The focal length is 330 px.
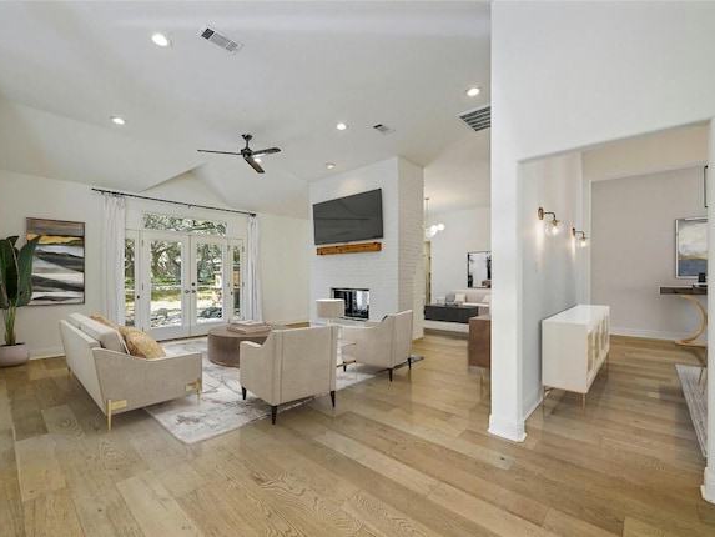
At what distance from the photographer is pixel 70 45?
304 cm

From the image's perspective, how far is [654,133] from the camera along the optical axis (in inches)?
84.3

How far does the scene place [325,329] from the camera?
305 centimetres

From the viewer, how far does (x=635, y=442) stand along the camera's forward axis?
260 centimetres

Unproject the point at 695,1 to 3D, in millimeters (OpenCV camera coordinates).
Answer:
(1967, -1554, 1997)

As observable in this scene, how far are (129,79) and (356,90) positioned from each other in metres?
2.59

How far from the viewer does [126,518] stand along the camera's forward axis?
1717mm

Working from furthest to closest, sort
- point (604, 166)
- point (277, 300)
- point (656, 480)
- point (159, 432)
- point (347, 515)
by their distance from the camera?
point (277, 300), point (604, 166), point (159, 432), point (656, 480), point (347, 515)

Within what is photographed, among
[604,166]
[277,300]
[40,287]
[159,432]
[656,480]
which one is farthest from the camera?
[277,300]

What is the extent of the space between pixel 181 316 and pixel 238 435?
4.86 meters

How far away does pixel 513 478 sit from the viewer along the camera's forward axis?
6.99ft

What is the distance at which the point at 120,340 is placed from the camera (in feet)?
9.37

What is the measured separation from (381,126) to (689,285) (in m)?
6.07

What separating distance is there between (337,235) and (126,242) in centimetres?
400

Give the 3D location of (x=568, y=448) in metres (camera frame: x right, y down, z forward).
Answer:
(1.56, 1.34, 2.51)

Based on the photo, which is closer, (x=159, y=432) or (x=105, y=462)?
(x=105, y=462)

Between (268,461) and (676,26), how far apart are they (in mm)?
3776

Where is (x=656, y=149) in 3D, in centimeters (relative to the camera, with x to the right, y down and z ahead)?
(521, -208, 595)

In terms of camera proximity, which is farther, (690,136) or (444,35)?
(690,136)

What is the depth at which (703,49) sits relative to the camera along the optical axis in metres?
1.98

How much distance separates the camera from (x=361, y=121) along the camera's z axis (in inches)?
190

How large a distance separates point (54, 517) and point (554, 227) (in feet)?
16.0

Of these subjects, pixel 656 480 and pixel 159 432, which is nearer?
pixel 656 480
